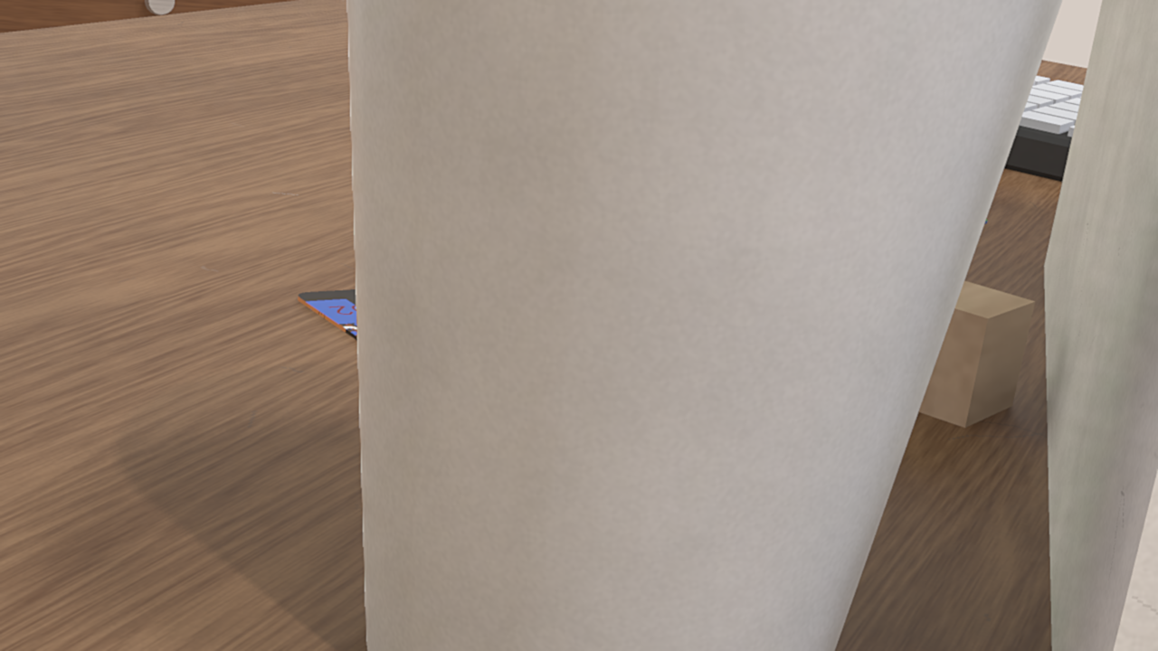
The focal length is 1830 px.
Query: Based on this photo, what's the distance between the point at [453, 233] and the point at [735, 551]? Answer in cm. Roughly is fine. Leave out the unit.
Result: 5
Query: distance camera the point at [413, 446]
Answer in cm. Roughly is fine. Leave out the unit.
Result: 20
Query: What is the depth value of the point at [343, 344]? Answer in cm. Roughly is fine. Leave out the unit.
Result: 34
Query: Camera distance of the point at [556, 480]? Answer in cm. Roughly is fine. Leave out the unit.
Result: 19
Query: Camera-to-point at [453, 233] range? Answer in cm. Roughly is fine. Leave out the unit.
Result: 19
